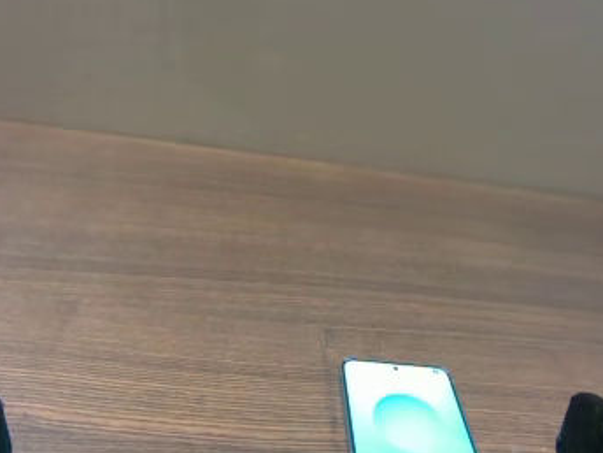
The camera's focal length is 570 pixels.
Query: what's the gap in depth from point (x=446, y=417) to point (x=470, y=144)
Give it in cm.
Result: 31.1 cm.
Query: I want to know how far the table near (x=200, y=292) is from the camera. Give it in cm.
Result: 39.8 cm.
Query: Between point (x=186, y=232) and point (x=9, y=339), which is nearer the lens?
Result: Point (x=9, y=339).
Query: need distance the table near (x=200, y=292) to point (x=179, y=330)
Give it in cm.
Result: 4.3 cm.
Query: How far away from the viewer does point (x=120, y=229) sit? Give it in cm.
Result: 44.9 cm.
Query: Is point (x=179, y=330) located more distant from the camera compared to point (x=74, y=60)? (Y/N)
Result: N.
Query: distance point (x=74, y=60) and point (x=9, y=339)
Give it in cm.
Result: 33.7 cm.
